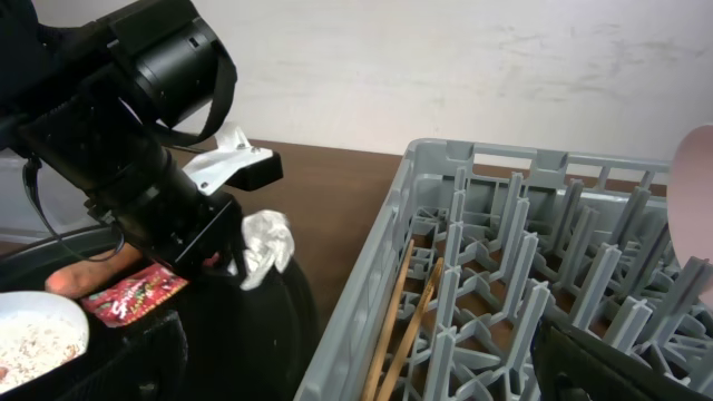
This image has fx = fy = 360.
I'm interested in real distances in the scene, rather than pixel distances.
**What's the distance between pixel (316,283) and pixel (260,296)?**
roughly 5.5 cm

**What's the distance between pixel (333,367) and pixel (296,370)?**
roughly 11.5 cm

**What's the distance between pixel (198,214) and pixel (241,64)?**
roughly 45.5 cm

